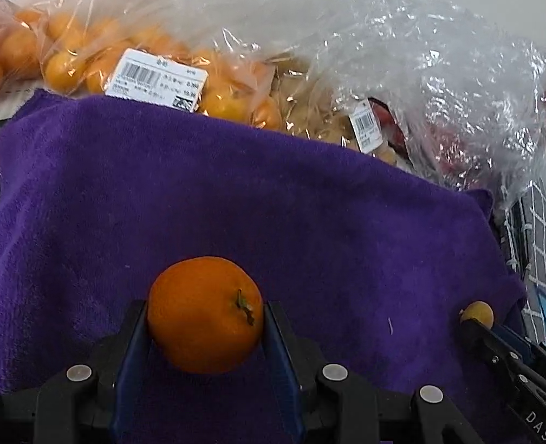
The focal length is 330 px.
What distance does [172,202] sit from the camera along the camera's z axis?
0.523ft

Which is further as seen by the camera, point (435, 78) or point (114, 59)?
point (435, 78)

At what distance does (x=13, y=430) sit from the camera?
0.05m

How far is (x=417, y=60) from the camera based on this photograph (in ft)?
0.85

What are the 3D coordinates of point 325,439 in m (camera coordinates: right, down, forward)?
(0.015, 0.051, 0.067)

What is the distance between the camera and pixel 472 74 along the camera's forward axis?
24.6 cm

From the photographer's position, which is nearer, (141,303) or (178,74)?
(141,303)

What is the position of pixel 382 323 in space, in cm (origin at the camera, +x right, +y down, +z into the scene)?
(6.7, 5.9, 18.6)

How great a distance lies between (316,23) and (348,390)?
0.836 ft

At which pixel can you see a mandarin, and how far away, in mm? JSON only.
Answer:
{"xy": [205, 315], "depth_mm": 100}

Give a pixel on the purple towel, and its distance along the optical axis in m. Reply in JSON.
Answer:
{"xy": [212, 185], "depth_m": 0.174}

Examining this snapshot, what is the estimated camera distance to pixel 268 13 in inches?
8.60

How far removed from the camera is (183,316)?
9.9 centimetres

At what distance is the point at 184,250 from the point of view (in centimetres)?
15.2

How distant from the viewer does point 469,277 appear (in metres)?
0.24

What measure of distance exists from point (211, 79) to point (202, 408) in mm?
180

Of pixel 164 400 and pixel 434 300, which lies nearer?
pixel 164 400

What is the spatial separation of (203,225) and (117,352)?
0.302ft

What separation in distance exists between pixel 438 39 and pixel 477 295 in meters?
0.22
